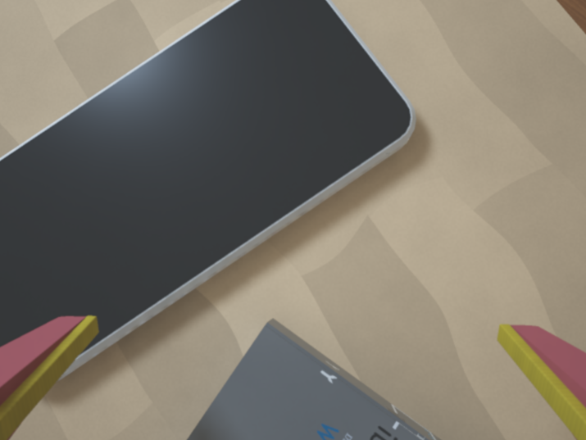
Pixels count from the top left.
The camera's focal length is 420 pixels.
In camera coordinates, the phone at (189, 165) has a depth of 13.8 centimeters.
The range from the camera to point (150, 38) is 15.5 centimeters.
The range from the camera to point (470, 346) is 13.1 centimeters.
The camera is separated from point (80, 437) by 13.6 centimeters.
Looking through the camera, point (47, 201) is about 14.0 centimeters away.
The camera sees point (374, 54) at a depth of 14.7 centimeters.
